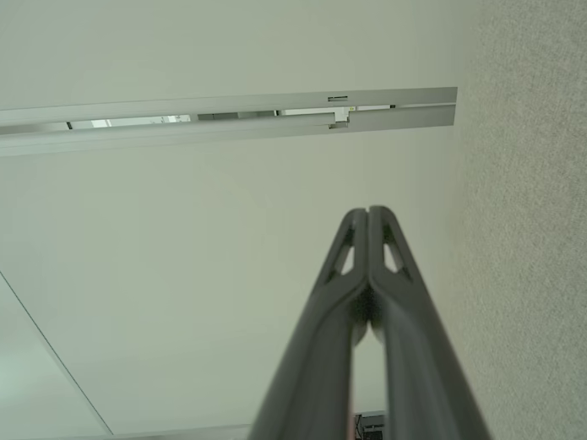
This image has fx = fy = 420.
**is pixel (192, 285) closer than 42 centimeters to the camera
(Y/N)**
N.

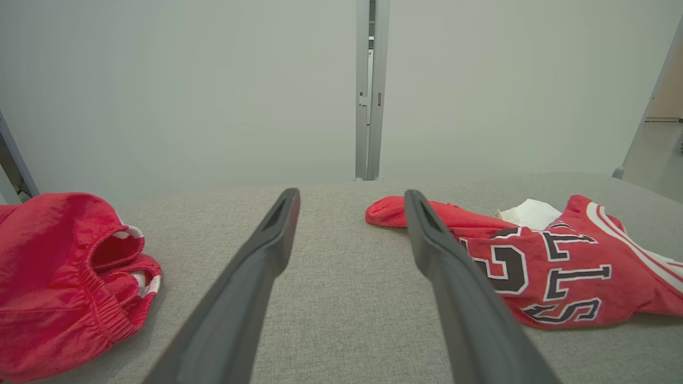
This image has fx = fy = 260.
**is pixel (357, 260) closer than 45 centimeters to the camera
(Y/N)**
Y.

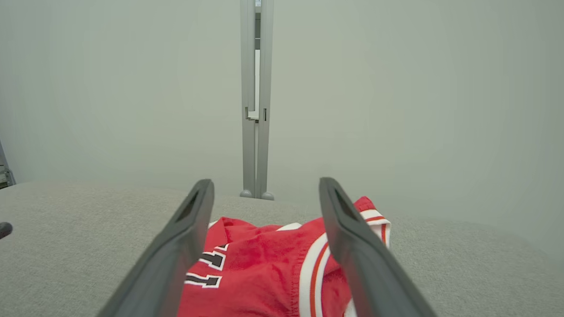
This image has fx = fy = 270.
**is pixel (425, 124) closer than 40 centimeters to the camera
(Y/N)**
N.

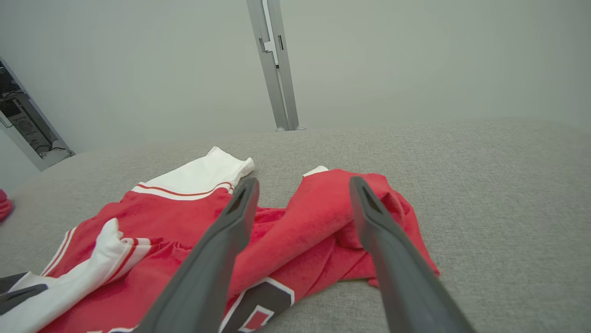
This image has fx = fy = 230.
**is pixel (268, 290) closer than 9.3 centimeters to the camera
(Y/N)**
N.

